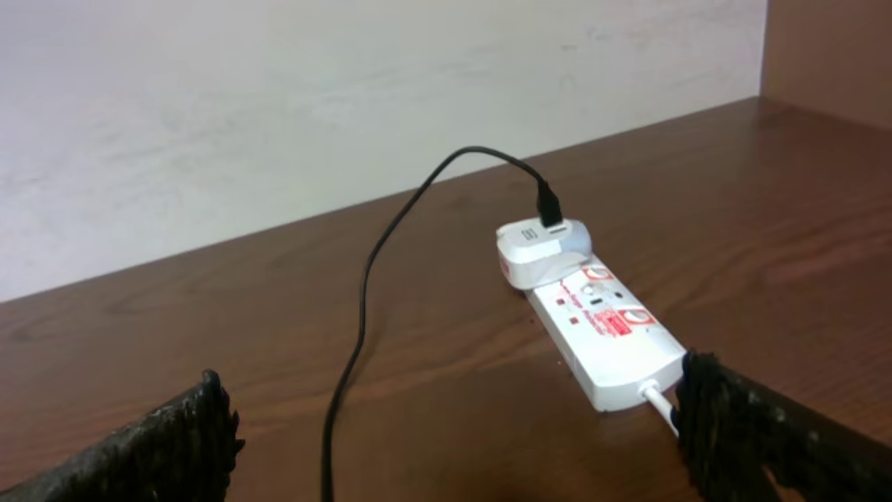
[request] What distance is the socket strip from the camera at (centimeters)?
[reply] 27.5cm
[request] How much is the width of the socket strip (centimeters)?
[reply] 6.4cm
